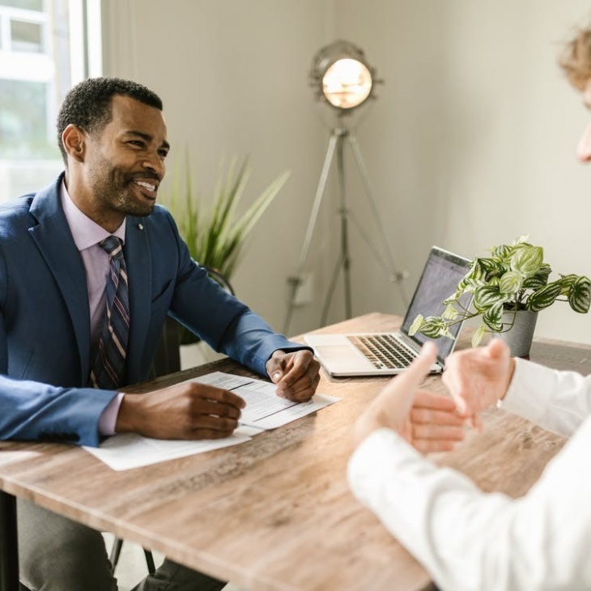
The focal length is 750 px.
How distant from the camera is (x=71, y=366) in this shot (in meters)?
1.59

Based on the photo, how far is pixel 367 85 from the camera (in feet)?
10.9

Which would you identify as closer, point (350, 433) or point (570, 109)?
point (350, 433)

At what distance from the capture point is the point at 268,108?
3592 mm

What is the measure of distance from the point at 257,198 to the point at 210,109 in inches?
20.5

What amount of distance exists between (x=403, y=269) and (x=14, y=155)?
199 cm

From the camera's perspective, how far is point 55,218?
1611 mm

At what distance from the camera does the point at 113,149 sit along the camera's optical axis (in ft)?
5.62

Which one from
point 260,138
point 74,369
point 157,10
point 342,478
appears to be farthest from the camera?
point 260,138

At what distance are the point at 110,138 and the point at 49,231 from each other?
0.90 feet

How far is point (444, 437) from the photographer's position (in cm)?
108

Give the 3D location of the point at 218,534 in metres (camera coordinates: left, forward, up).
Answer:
(0.10, 0.92, -0.29)

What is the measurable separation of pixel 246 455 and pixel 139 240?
2.53 feet

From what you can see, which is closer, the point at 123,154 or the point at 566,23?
the point at 123,154

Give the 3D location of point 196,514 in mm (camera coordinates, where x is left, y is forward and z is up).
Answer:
(129, 975, -286)

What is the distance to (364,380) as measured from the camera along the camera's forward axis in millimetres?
1622

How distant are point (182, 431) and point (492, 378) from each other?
51cm

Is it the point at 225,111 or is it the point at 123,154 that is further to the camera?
the point at 225,111

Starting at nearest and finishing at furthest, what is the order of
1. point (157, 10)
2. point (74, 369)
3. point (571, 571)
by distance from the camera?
point (571, 571) → point (74, 369) → point (157, 10)

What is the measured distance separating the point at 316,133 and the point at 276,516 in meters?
3.16

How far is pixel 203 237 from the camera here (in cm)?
293

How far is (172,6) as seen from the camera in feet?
9.88

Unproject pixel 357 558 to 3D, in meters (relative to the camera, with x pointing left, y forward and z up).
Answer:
(-0.07, 0.87, -0.31)
